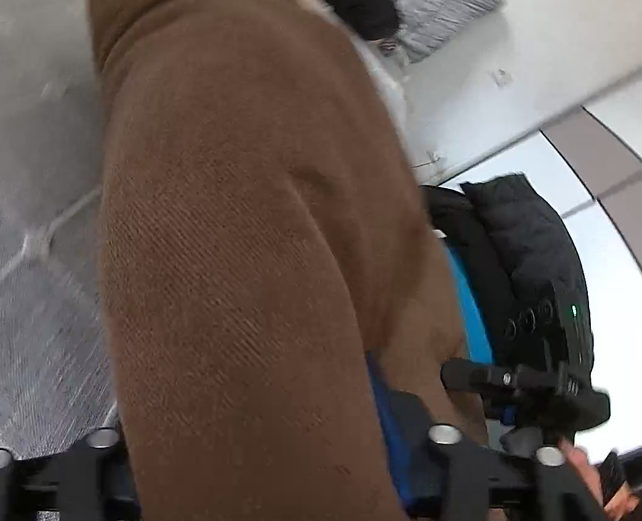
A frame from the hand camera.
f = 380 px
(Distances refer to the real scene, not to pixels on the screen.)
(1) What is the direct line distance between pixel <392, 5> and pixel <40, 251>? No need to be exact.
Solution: 128 centimeters
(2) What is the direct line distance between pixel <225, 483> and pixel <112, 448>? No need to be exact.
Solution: 3 centimeters
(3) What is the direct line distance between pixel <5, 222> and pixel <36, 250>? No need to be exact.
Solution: 2 centimeters
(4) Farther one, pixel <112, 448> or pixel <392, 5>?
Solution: pixel <392, 5>
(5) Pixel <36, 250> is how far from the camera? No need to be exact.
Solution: 13 centimeters
